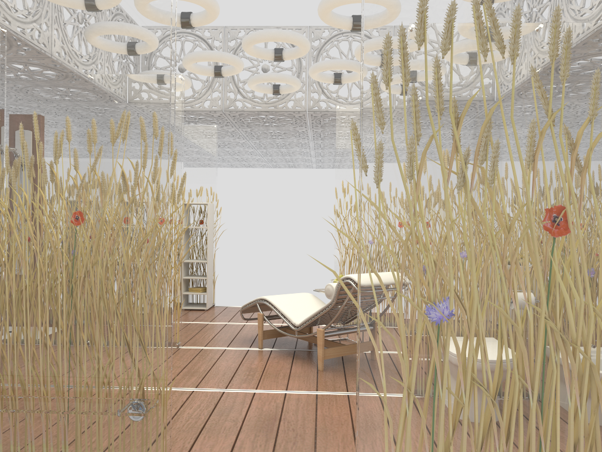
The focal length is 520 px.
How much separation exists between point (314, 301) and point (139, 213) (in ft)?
9.54

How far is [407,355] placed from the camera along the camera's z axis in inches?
45.7

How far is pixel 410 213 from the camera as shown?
1160mm

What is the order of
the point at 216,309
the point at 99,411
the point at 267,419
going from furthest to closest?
the point at 216,309
the point at 267,419
the point at 99,411

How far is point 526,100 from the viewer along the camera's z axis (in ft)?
3.77

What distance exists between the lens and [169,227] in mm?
2517

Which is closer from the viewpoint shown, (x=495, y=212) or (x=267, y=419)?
(x=495, y=212)

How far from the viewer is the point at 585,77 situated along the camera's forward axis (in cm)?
114

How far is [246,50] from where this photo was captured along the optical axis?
5446 millimetres

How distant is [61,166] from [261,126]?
20.5ft

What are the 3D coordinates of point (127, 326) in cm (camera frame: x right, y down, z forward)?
(-82, 47, 245)

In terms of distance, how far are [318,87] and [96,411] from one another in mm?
6055

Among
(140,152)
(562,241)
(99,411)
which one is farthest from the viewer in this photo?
(140,152)

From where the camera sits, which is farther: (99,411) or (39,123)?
(39,123)

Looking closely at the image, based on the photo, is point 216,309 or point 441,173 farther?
point 216,309

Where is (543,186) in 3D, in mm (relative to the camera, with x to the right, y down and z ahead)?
(534, -86, 1148)

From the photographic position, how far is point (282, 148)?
11.0 meters

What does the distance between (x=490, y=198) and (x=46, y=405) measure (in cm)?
209

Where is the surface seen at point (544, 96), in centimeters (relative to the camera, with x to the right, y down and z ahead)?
(54, -29, 115)

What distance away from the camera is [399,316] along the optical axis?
45.7 inches

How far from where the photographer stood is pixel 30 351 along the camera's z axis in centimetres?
247

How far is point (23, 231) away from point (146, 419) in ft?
3.49

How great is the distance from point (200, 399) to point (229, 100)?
4.99 m
